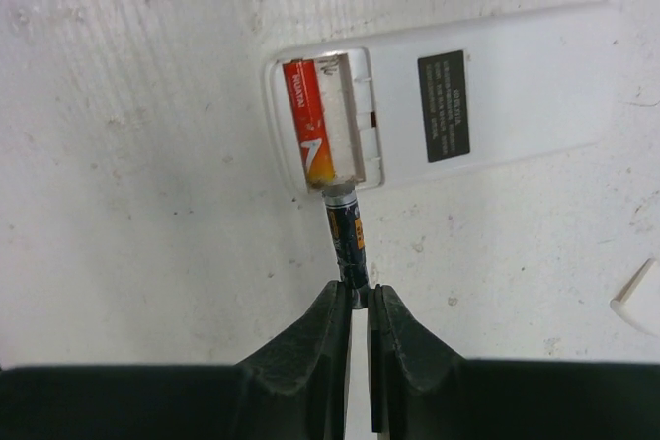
The estimate for the length of the dark label at (445, 118) is 4cm.
The straight-line distance between the dark label at (445, 118) and the reddish battery at (298, 69) is 5cm.
The estimated depth of the dark battery at (340, 193) from the camera is 13cm.
